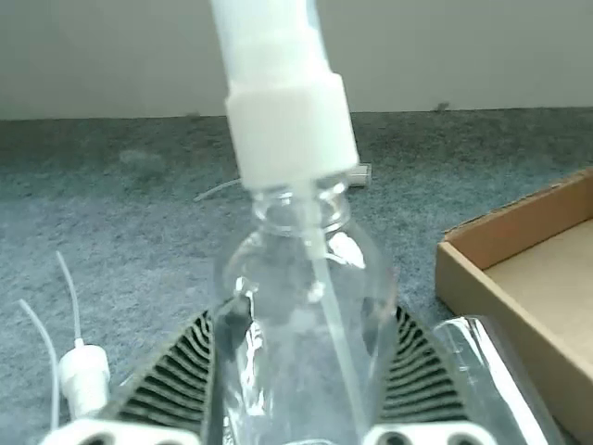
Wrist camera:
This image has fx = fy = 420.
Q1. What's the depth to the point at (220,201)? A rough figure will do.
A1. 345 millimeters

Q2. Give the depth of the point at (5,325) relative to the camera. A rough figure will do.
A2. 268 millimeters

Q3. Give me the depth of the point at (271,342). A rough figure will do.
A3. 89 millimeters

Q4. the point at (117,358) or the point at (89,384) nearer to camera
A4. the point at (89,384)

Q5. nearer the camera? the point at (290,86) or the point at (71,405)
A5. the point at (290,86)

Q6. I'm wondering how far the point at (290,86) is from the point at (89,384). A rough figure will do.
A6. 197 millimeters

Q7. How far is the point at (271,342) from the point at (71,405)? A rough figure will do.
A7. 168 millimeters

